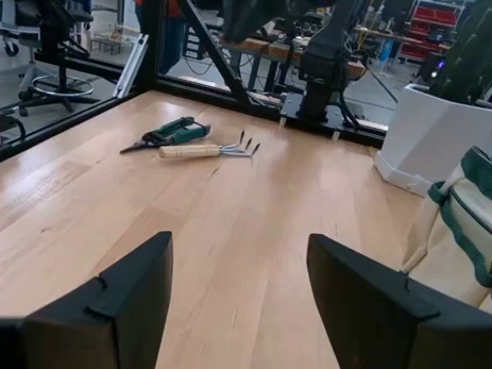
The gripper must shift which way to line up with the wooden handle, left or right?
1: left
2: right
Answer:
1
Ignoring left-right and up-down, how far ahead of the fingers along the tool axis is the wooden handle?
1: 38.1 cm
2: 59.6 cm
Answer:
1
